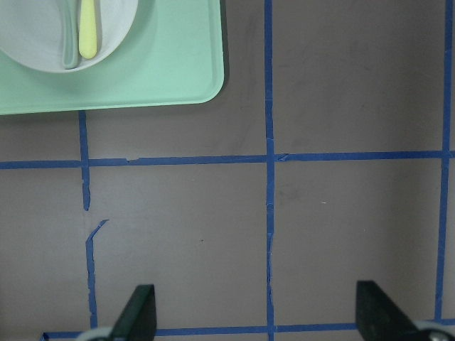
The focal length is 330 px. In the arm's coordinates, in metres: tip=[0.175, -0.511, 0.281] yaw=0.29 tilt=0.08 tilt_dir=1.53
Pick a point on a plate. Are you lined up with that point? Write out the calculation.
Plate: pixel (30, 23)
Going straight down, the gripper lands at: (234, 209)
Error right in the picture ≈ -0.253 m
Error up in the picture ≈ 0.246 m
Picture right, in the arm's axes = (cos(yaw), sin(yaw)) = (cos(0.29), sin(0.29)) = (0.958, 0.286)
Picture up, in the arm's axes = (-sin(yaw), cos(yaw)) = (-0.286, 0.958)
Move = error right × picture right + error up × picture up = -0.253 × (0.958, 0.286) + 0.246 × (-0.286, 0.958) = (-0.313, 0.163) m
Goal = tip + move = (0.175, -0.511) + (-0.313, 0.163) = (-0.138, -0.348) m
Distance to move = √((-0.313)² + 0.163²) = 0.353 m
Lined up (within 0.02 m)? 0.353 ≥ 0.02, so no
